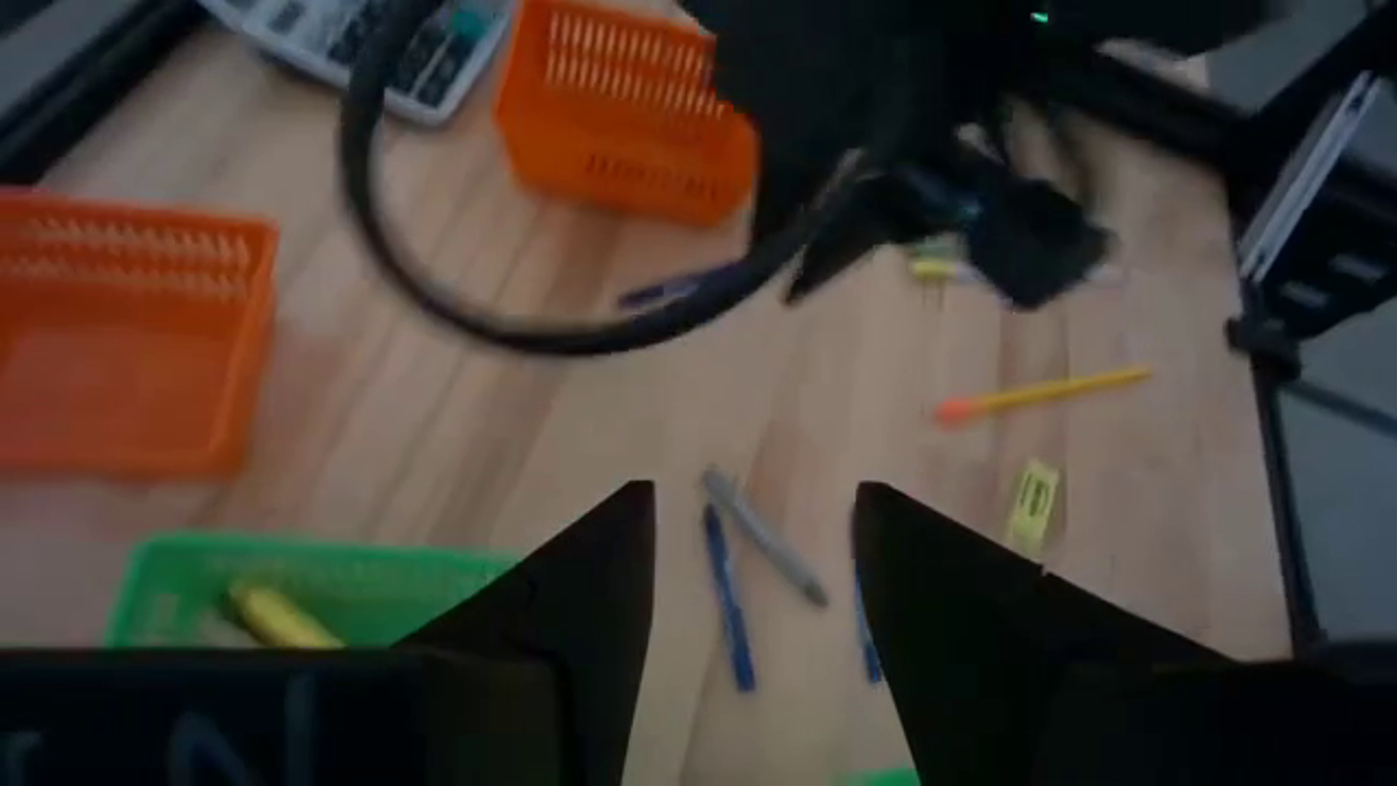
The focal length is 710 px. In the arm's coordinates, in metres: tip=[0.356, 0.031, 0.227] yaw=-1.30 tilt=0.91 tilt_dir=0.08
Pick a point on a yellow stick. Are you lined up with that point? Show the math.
Yellow stick: at (276, 616)
Where the gripper would land if it went straight down: (603, 715)
Error right in the picture ≈ -0.132 m
Error up in the picture ≈ 0.027 m
Picture right, in the arm's axes = (cos(yaw), sin(yaw)) = (cos(-1.30), sin(-1.30)) = (0.267, -0.964)
Picture up, in the arm's axes = (-sin(yaw), cos(yaw)) = (0.964, 0.267)
Move = error right × picture right + error up × picture up = -0.132 × (0.267, -0.964) + 0.027 × (0.964, 0.267) = (-0.009, 0.134) m
Goal = tip + move = (0.356, 0.031) + (-0.009, 0.134) = (0.347, 0.165) m
Distance to move = √((-0.009)² + 0.134²) = 0.134 m
Lined up (within 0.02 m)? 0.134 ≥ 0.02, so no
